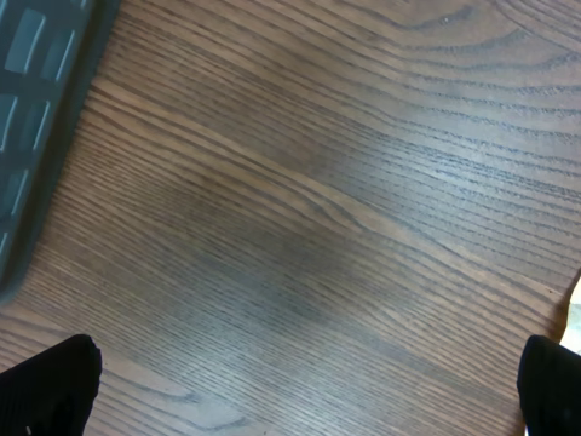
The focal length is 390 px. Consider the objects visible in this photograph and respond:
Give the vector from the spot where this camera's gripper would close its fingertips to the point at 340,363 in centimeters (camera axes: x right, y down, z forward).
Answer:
(2.9, 5.8, 15.2)

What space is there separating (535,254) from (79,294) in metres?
0.286

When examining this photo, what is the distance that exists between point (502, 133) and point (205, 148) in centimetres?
17.3

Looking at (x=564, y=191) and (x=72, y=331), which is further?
(x=72, y=331)

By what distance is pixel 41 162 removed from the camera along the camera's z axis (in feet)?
0.709

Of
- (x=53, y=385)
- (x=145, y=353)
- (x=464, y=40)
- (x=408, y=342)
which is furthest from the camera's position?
(x=145, y=353)

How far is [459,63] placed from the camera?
0.215 meters

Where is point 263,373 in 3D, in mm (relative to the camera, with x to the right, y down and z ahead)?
(-17, 101, 254)

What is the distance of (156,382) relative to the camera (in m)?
0.264

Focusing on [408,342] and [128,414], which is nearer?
[408,342]

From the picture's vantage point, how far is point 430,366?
241 mm

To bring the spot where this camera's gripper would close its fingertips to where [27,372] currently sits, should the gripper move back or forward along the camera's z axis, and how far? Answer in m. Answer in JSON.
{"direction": "back", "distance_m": 0.022}

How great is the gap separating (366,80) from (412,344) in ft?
0.528

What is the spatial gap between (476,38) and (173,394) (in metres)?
0.287

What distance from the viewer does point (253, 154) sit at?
0.771ft

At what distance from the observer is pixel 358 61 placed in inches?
8.69

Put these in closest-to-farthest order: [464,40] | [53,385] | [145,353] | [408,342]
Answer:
1. [53,385]
2. [464,40]
3. [408,342]
4. [145,353]

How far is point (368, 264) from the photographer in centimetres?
23.6

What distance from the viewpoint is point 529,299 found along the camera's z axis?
0.749ft

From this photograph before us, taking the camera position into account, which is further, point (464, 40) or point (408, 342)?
point (408, 342)

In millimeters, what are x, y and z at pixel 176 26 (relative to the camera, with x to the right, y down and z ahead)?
(-66, -111, 230)

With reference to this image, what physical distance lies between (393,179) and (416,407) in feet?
0.478

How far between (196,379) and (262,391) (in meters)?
0.044

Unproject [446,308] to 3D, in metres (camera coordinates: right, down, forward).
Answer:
(0.095, 0.055, 0.235)

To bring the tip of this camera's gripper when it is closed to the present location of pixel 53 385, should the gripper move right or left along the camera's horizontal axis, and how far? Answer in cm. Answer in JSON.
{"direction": "left", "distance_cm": 4.9}

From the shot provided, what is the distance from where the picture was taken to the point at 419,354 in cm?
24.1

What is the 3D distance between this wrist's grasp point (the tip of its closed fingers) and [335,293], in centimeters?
14.9
